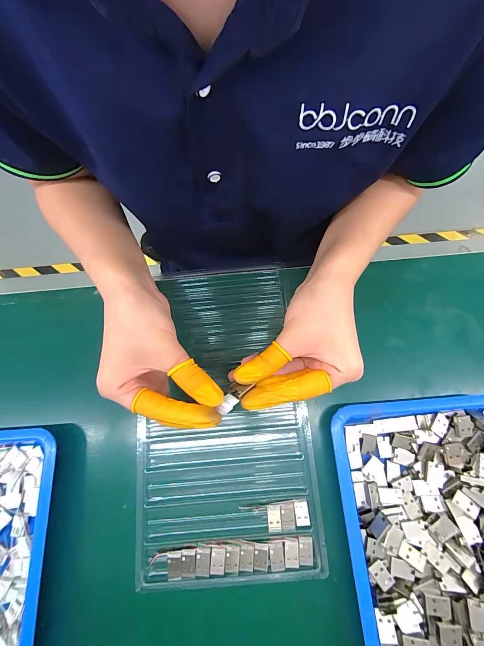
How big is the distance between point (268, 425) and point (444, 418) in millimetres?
157

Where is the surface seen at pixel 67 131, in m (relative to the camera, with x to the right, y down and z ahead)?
(-0.138, -0.151, 0.220)

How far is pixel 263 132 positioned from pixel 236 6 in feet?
0.21

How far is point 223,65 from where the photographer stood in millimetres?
137

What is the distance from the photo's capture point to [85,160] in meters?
0.25

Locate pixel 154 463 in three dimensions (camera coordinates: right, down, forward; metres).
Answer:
(-0.083, 0.134, 0.265)

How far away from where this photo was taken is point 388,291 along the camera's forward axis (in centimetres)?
30.7

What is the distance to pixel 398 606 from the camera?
20.7 centimetres

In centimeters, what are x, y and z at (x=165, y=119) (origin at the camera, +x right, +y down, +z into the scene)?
(-4.9, -13.1, 17.9)

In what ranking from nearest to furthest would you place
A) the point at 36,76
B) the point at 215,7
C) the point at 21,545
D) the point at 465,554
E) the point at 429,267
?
the point at 215,7
the point at 36,76
the point at 465,554
the point at 21,545
the point at 429,267

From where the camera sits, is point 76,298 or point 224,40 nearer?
point 224,40

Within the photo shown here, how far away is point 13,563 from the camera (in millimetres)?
238

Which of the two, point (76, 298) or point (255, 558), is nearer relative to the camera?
point (255, 558)

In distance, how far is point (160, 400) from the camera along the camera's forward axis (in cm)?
19.5

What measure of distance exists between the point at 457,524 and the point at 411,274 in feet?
0.76

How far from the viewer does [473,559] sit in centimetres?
21.3

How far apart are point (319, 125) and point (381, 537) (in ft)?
1.03

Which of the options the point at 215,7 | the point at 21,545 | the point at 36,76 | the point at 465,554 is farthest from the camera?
the point at 21,545

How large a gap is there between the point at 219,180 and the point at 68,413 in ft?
0.92

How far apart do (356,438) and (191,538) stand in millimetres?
172

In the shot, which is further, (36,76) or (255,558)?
(255,558)

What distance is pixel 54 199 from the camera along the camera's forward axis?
285 millimetres

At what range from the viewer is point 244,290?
1.071ft
